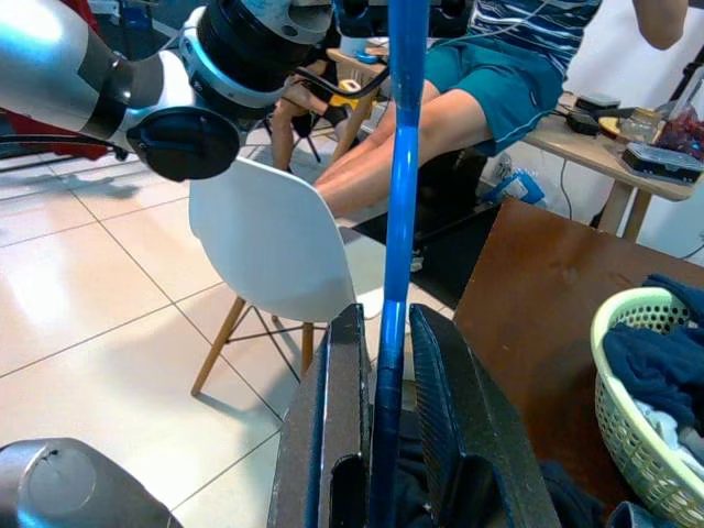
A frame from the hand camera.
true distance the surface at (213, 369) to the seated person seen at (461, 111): 92 cm
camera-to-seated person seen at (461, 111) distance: 107 cm
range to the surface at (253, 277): 85 cm
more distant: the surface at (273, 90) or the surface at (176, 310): the surface at (176, 310)
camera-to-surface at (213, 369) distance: 121 cm
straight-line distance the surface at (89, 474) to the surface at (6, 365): 107 cm
